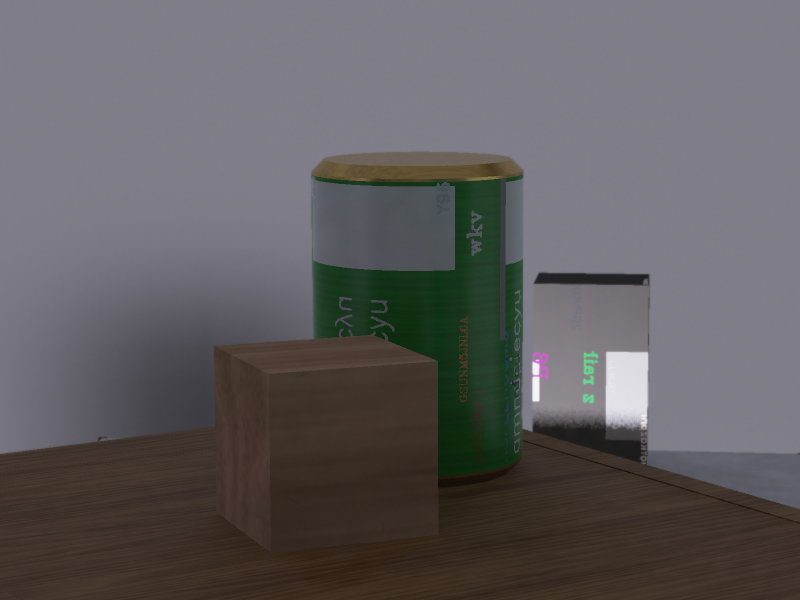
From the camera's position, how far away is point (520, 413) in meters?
0.733

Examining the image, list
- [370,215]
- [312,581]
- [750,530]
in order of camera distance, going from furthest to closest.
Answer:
[370,215] → [750,530] → [312,581]

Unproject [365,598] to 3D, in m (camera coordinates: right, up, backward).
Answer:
(-0.010, -0.083, -0.582)

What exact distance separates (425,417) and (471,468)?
0.074 meters

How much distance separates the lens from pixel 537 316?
5.700 feet

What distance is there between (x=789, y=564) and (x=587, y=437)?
113.3 cm

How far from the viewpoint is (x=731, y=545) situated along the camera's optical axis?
0.637m

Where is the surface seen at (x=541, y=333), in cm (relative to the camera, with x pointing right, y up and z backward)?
(11.8, -2.8, -173.9)

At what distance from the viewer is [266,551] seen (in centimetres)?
63.2

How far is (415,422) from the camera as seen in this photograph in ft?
2.107

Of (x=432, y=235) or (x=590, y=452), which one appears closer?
(x=432, y=235)

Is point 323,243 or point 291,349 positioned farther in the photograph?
point 323,243

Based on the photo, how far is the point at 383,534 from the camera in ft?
2.110

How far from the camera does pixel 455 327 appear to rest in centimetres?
70.2

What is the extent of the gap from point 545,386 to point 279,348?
42.98 inches

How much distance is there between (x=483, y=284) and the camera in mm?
705

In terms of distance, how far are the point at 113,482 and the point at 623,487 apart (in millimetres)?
176
